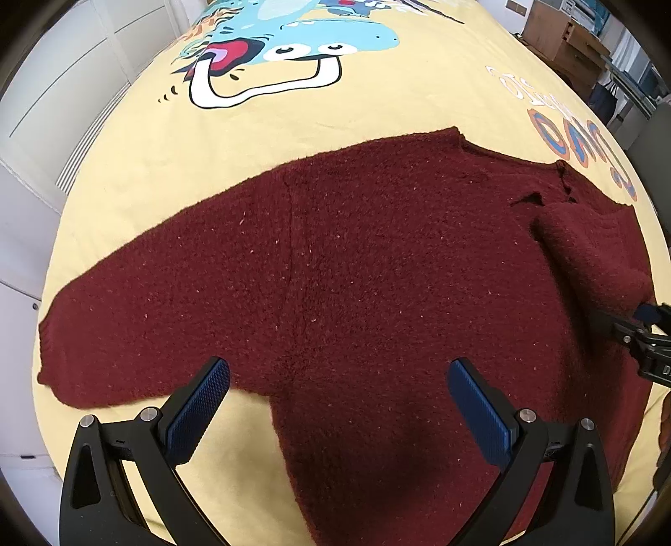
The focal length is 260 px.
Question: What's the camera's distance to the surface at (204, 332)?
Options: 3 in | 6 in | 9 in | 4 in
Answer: 6 in

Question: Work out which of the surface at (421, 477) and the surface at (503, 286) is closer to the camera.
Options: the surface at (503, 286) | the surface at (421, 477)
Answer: the surface at (421, 477)

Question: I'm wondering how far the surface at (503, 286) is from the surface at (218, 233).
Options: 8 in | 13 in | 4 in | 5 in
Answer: 8 in

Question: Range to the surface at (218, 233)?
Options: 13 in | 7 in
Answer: 7 in

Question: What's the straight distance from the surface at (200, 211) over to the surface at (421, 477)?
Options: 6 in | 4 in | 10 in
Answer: 10 in

